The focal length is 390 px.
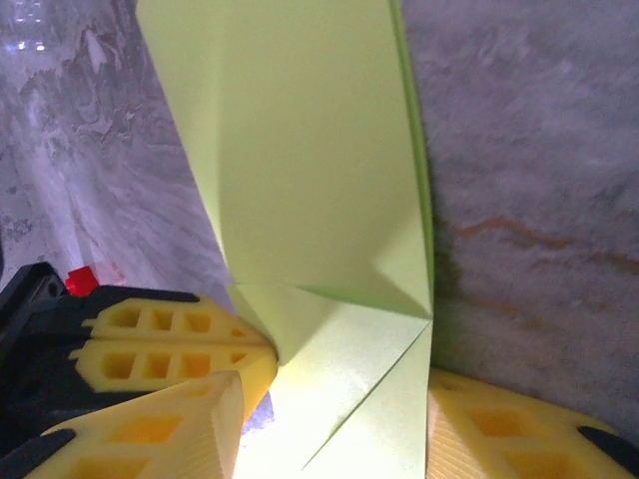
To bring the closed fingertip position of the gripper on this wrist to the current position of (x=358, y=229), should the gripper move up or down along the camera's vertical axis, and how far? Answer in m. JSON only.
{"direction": "up", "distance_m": 0.038}

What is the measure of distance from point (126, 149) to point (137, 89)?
43 millimetres

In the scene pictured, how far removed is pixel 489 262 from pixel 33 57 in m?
0.335

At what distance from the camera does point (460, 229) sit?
7.4cm

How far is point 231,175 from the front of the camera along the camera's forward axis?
0.410ft

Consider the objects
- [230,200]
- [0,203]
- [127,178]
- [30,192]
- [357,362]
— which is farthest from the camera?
[0,203]

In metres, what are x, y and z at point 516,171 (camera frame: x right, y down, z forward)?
(0.032, -0.011, 0.063)

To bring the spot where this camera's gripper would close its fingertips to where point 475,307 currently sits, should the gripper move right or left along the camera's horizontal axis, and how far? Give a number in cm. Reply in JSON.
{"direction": "right", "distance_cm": 3.0}

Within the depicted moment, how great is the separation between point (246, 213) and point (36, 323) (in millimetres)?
80

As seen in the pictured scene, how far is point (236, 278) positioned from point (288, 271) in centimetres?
3.6

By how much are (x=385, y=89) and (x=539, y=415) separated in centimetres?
6.5

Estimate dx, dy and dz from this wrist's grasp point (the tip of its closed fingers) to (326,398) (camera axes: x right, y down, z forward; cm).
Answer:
(0.1, 1.5, 3.1)

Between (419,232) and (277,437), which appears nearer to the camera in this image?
(419,232)

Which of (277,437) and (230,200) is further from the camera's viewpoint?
(277,437)

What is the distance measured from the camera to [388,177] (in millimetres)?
80

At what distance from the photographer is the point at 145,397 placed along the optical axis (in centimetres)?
7.7

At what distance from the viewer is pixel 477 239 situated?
2.83 inches

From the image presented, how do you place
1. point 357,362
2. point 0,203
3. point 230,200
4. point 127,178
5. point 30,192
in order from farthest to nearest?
point 0,203, point 30,192, point 127,178, point 230,200, point 357,362

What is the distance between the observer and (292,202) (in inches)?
4.17

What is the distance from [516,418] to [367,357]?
39mm

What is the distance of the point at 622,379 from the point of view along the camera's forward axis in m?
0.062

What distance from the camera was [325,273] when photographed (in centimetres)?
10.5

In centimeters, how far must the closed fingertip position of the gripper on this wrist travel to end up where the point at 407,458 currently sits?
3.3

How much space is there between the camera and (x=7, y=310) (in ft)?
0.466

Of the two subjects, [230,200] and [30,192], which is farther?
[30,192]

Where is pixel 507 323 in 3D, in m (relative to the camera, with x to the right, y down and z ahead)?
(0.035, 0.016, 0.073)

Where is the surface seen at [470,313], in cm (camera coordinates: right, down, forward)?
(3.0, 1.5, 7.8)
